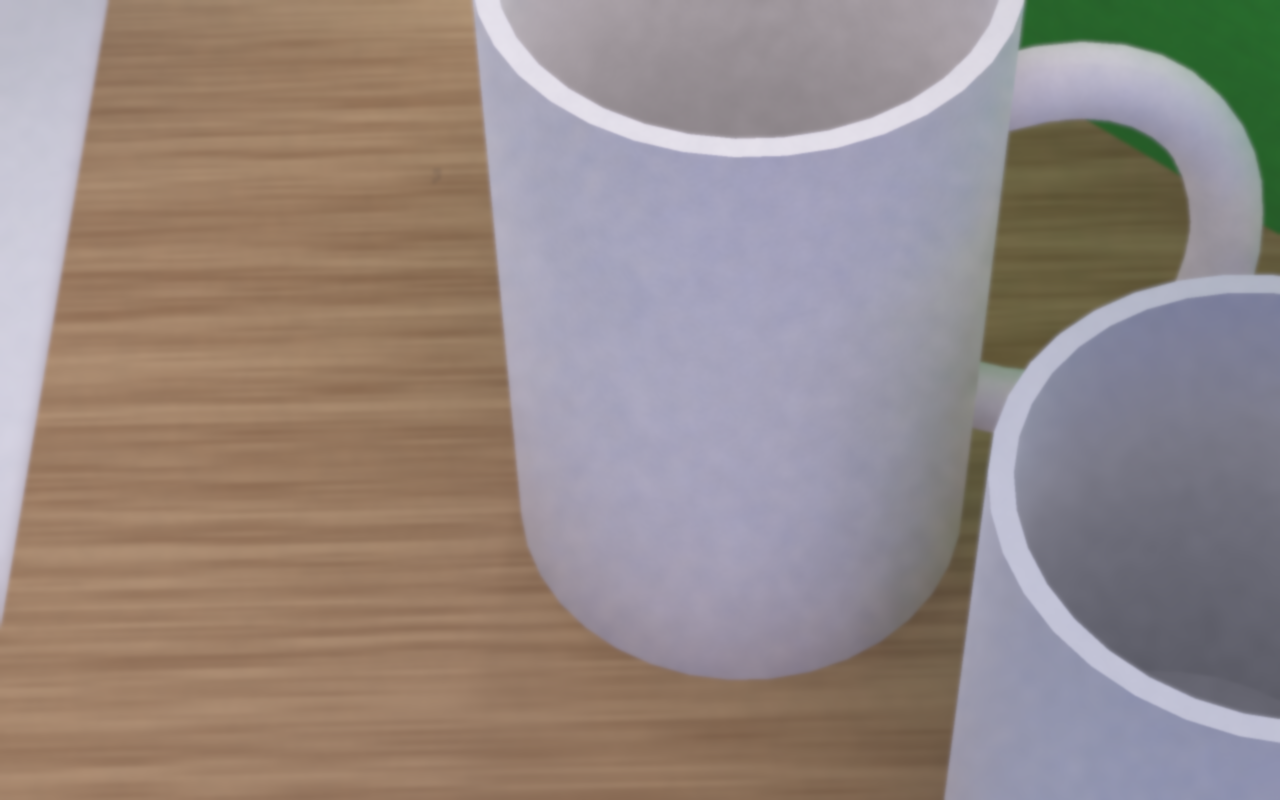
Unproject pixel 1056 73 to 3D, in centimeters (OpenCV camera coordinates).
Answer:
(5.4, -4.2, 34.0)

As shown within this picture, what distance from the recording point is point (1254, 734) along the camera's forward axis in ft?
0.94

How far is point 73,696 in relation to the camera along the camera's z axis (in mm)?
398

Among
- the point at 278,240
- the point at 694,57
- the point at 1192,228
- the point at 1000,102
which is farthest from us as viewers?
the point at 278,240

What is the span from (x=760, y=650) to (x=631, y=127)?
0.348 ft

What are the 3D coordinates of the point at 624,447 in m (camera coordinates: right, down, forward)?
(-0.002, 0.007, 0.361)

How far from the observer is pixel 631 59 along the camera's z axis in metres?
0.38

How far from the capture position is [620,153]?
1.034ft

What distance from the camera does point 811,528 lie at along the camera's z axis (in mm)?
369

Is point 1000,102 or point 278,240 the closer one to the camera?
point 1000,102

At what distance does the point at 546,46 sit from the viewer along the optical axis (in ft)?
1.20

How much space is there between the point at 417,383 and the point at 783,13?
9.5cm

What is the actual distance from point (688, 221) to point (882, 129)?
2.6 cm

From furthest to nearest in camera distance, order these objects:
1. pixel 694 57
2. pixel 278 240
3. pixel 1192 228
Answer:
pixel 278 240, pixel 694 57, pixel 1192 228

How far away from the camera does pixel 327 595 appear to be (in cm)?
40.9

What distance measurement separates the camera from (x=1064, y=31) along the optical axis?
1.511ft

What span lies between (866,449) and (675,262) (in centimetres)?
4.9

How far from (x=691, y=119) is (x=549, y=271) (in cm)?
6.3

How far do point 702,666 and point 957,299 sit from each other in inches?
3.05

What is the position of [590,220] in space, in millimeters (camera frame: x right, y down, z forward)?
(-6, -22, 328)

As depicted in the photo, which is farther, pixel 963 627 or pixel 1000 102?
pixel 963 627

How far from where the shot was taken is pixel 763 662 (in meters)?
0.39
